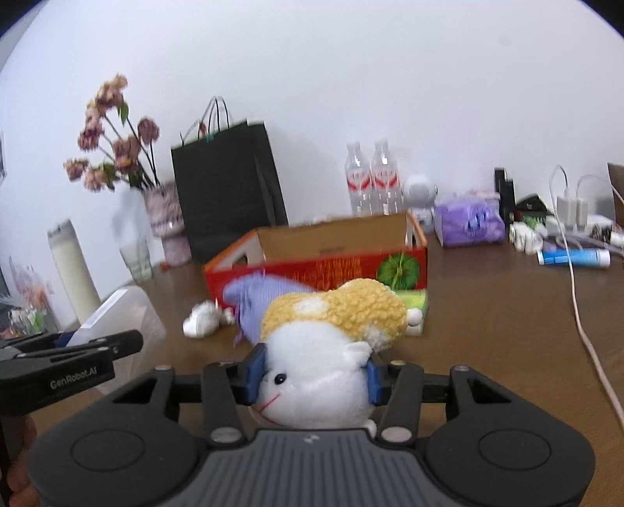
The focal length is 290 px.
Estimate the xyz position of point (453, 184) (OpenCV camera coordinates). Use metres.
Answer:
(0.356, -0.243, 0.641)

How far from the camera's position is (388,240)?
0.582 metres

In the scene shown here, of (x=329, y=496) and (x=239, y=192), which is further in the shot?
(x=239, y=192)

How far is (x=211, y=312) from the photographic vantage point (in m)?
0.374

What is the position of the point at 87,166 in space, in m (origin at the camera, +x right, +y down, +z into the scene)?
(-0.679, -0.346, 0.629)

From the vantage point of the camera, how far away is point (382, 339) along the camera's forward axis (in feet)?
0.543

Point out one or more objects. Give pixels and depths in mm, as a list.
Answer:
- brown wooden bench [487, 332]: 276 mm
- small green packet [415, 302]: 325 mm
- crumpled white tissue [201, 319]: 371 mm
- lilac cloth pouch [257, 300]: 308 mm
- black paper gift bag [226, 187]: 651 mm
- plush toy animal [323, 351]: 126 mm

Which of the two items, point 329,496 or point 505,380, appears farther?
point 505,380

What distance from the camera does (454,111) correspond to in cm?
56.2

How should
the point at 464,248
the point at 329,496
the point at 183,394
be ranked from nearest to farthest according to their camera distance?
the point at 329,496, the point at 183,394, the point at 464,248

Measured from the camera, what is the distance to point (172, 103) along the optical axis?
26.94 inches

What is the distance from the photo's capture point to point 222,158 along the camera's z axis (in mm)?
626

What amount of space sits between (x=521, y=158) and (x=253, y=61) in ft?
2.460

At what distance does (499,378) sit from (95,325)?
1.116 feet

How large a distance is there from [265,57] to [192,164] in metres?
0.348

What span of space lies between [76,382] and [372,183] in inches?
25.89

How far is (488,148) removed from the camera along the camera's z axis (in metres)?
0.576

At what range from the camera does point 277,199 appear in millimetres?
719
